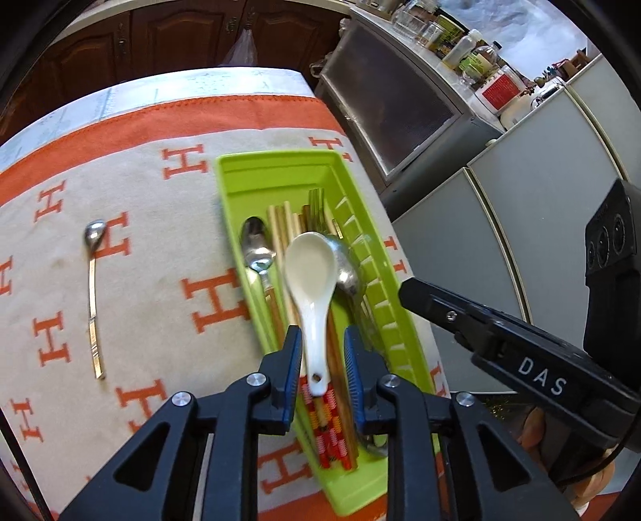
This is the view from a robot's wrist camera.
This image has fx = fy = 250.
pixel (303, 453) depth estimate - 162 mm
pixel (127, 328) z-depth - 144 mm
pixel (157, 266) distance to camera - 168 mm
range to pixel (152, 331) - 152 mm
